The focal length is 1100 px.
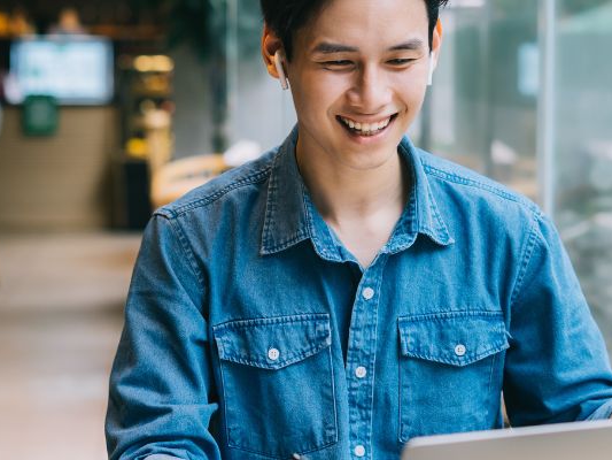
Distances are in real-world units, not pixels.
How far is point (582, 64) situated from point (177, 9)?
219 inches

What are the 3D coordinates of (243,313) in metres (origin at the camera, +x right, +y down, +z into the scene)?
(-0.07, 0.10, 1.28)

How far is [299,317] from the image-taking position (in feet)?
4.19

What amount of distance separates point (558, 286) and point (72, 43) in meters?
10.4

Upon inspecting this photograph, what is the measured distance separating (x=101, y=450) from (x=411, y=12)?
313cm

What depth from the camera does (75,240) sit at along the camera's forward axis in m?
10.1

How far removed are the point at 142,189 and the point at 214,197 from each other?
9463mm

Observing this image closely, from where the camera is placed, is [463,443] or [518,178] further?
[518,178]

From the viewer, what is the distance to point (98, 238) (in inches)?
405

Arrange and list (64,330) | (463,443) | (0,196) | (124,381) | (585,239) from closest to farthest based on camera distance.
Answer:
(463,443) → (124,381) → (585,239) → (64,330) → (0,196)

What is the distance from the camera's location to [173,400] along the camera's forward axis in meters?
1.24

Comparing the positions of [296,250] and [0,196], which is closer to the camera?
[296,250]

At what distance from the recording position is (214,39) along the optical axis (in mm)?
7166

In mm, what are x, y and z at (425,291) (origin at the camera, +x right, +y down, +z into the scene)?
(141, 73, 1300)

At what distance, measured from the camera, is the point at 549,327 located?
1308 millimetres

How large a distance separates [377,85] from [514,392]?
1.50 ft

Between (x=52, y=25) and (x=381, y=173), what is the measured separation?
11.2m

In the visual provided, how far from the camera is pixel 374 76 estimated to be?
117 centimetres

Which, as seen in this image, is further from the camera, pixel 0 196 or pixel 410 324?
pixel 0 196

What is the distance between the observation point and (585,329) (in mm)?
1329

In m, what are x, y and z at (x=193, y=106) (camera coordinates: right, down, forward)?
(-0.77, -0.85, 7.64)

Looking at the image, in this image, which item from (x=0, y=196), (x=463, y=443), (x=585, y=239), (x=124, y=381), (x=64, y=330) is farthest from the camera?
(x=0, y=196)

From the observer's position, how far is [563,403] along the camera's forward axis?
1.31m
